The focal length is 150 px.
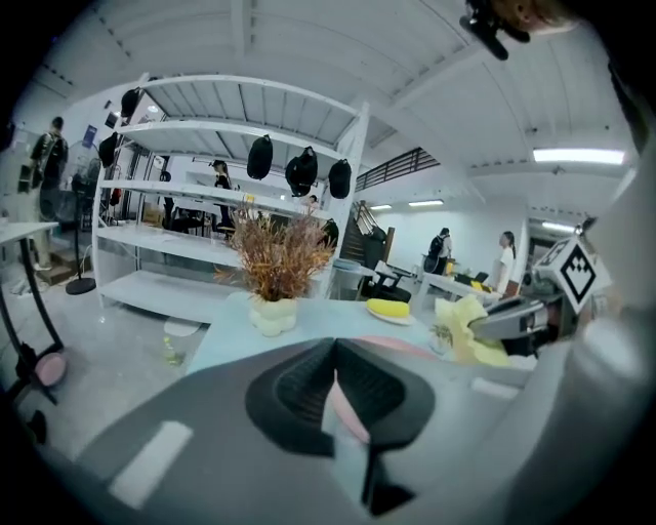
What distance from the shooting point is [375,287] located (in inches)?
58.18

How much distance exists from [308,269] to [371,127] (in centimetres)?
458.7

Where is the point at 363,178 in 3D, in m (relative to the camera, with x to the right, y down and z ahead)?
(1.292, -3.332, 5.736)

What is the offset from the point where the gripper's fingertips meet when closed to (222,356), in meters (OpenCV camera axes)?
(-0.191, 0.107, 0.095)

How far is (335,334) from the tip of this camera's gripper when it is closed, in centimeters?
28.2

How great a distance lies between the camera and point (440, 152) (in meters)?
1.945

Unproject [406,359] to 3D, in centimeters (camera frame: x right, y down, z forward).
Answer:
(3.7, 4.9, 6.4)

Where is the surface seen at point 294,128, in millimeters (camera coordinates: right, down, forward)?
(-360, -1304, 1220)

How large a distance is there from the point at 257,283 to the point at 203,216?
111.99 inches

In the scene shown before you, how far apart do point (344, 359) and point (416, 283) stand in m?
4.316

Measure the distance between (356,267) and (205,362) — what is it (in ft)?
3.541

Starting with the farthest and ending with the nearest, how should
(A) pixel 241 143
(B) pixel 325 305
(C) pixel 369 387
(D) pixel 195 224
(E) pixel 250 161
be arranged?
(D) pixel 195 224 → (A) pixel 241 143 → (E) pixel 250 161 → (B) pixel 325 305 → (C) pixel 369 387

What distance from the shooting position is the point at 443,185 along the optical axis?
3.306 metres

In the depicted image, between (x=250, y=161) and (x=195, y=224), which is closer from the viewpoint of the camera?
(x=250, y=161)

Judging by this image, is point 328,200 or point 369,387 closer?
point 369,387

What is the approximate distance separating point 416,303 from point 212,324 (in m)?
1.543

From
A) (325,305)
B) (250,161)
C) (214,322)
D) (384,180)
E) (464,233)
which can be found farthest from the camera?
(384,180)

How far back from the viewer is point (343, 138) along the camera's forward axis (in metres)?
1.206

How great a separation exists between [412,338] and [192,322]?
1.472 meters

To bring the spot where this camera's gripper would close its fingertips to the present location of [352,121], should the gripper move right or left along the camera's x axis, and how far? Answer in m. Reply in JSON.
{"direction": "right", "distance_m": 0.161}

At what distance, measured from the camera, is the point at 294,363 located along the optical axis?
0.066 meters

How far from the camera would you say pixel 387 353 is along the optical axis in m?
0.076

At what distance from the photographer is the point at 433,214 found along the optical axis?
399.6cm

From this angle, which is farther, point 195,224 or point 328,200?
point 195,224

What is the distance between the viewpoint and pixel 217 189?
29.27 inches

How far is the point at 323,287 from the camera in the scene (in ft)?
3.602

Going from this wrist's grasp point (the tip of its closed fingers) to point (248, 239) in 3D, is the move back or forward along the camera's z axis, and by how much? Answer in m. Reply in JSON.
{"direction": "forward", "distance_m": 0.122}
